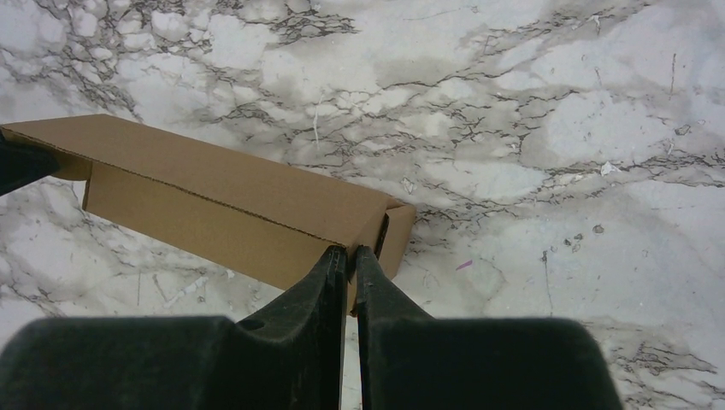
Input: Would you say the plain brown cardboard box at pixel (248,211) is left or right of the gripper?
Output: left
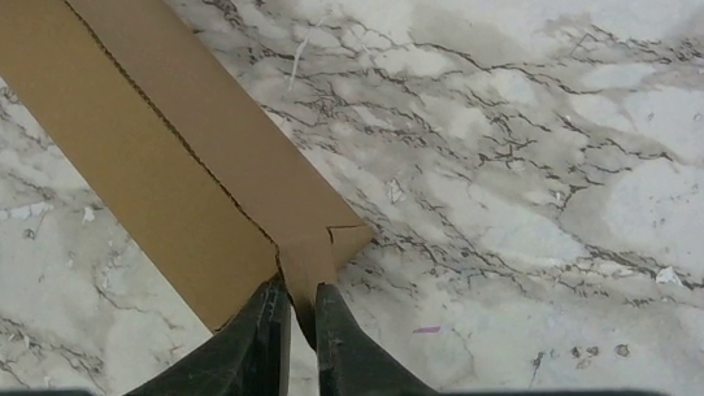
Input: Would you say the plain brown cardboard box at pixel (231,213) is left or right of the gripper?
Output: left
